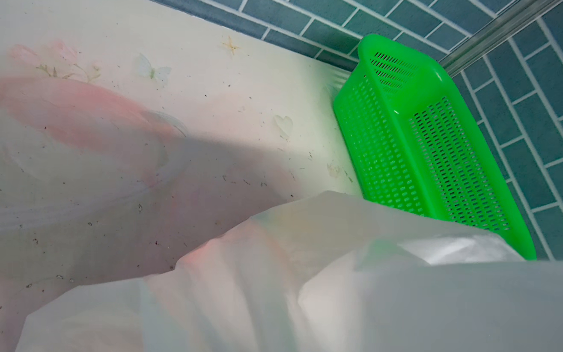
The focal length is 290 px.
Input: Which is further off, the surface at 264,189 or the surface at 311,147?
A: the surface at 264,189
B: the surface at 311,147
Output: B
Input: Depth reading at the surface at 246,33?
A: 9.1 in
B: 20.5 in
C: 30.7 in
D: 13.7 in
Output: B
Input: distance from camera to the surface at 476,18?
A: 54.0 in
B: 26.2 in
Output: B
